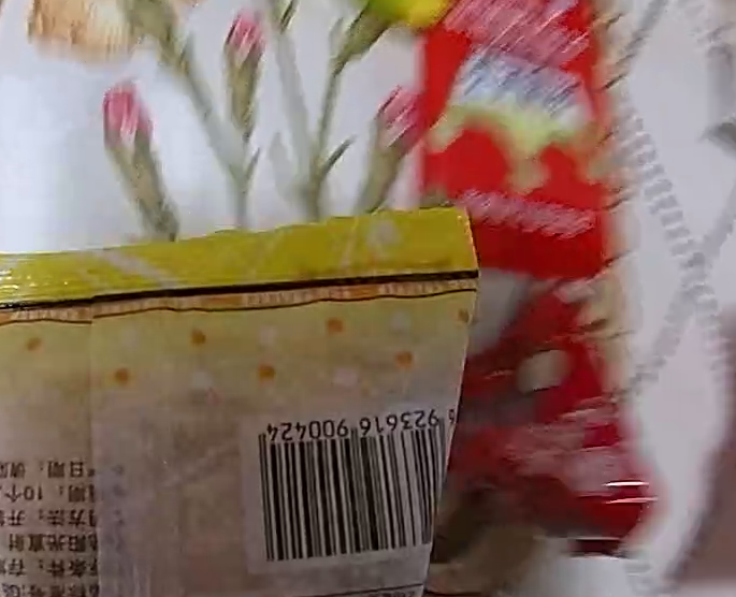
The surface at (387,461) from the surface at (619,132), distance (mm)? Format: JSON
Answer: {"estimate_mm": 100}
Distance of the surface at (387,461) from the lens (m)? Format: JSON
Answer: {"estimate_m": 0.073}
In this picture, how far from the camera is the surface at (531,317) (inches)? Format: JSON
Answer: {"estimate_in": 4.9}
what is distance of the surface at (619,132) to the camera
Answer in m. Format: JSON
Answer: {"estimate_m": 0.137}
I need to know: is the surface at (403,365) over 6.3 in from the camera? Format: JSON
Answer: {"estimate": false}
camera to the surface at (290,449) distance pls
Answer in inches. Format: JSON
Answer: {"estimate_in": 2.8}
